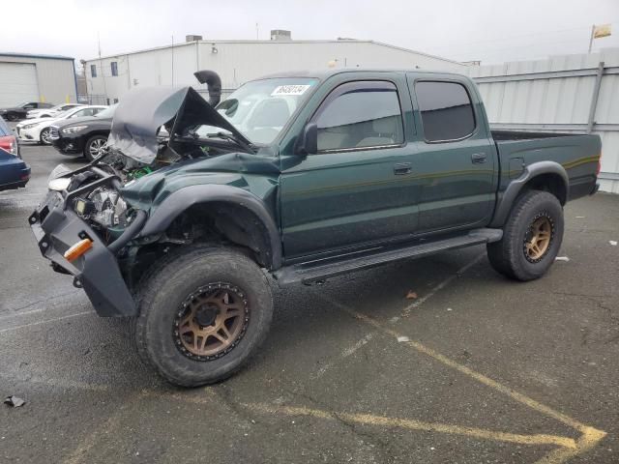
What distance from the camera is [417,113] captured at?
3953mm

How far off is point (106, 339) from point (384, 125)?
2730mm

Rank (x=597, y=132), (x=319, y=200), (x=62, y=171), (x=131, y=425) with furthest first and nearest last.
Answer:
(x=597, y=132) > (x=62, y=171) > (x=319, y=200) > (x=131, y=425)

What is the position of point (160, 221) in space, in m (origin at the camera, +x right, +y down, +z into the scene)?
(-0.87, -0.06, 2.84)

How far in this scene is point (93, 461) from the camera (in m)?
2.48

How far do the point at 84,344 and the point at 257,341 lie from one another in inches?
56.5

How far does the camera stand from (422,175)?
154 inches

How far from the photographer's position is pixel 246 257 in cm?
323

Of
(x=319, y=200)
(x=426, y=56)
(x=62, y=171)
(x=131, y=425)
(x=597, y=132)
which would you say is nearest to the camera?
(x=131, y=425)

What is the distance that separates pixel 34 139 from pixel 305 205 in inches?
699

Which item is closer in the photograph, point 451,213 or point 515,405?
point 515,405

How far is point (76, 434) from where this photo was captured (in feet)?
8.82

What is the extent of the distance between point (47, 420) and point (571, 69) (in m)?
10.3

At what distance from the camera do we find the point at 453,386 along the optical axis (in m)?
3.12

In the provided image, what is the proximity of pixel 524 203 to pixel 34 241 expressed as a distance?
5.86m

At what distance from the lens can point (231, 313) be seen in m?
3.21

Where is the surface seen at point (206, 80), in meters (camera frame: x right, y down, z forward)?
(-0.88, -1.29, 4.17)

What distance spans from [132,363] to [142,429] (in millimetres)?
782

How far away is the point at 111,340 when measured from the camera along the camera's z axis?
3760mm

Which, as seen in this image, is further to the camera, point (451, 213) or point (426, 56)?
point (426, 56)

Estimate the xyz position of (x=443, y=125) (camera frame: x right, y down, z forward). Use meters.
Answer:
(1.14, -0.91, 4.15)

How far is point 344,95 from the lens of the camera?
3648 mm

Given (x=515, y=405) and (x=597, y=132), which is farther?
(x=597, y=132)
